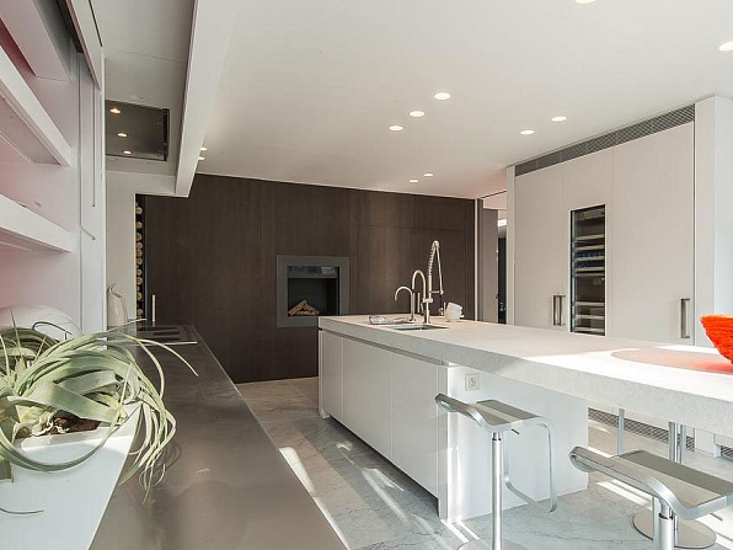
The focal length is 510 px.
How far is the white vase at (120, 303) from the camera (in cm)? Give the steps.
Endpoints: (115, 283), (118, 328)
True size ~ 28.2 cm
Size in the image = sqrt((118 - 115)**2 + (328 - 283)**2) = 45 px
Depth = focal length * true size / size in the image = 510 * 28.2 / 45 = 319.6 cm
